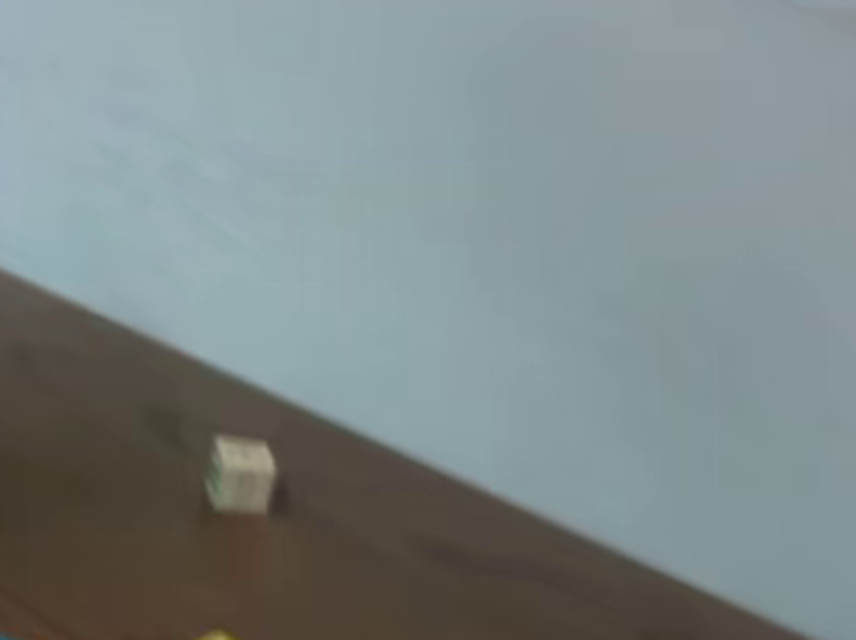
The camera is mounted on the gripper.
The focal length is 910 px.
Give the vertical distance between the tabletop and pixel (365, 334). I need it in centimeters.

approximately 6.5 cm

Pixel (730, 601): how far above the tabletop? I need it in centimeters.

approximately 0.0 cm

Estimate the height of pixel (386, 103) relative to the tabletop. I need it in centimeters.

approximately 21.8 cm

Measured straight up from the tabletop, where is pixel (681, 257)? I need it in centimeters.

approximately 19.5 cm

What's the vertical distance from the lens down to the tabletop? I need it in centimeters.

approximately 26.7 cm

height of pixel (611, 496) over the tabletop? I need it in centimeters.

approximately 3.1 cm

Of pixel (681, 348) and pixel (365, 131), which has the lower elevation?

pixel (681, 348)

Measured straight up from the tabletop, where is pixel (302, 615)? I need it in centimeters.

approximately 0.0 cm

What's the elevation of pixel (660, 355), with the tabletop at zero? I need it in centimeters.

approximately 13.3 cm

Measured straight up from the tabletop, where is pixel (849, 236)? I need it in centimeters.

approximately 24.2 cm

